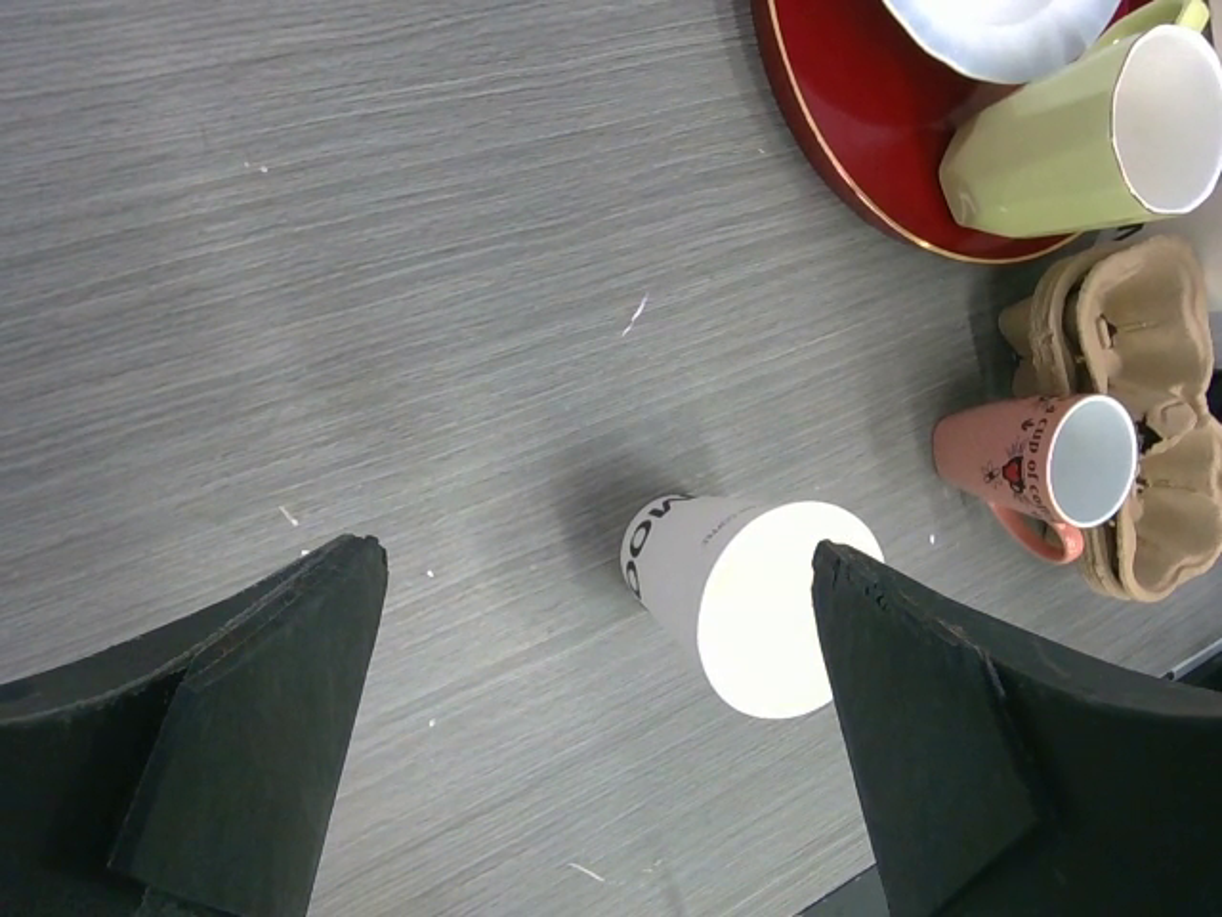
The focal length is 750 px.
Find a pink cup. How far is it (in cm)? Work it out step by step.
Position in the image: (1062, 472)
Opposite edges: (990, 406), (1116, 511)
Size in the image = √((1116 - 990)² + (511 - 406)²) = 164 px
True size ≈ 8.3 cm
Distance from the camera = focal length · true size / size in the image = 750 · 8.3 / 164 = 38.0 cm
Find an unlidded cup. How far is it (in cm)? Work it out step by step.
Position in the image: (718, 564)
Opposite edges: (706, 677), (768, 504)
Size in the image = √((768 - 706)² + (677 - 504)²) = 184 px
True size ≈ 6.9 cm
Distance from the camera = focal length · true size / size in the image = 750 · 6.9 / 184 = 28.1 cm
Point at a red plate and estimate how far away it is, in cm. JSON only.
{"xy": [871, 109], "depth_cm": 40.9}
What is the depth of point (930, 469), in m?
0.458
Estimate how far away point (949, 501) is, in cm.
46.7
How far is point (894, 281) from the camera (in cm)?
43.3
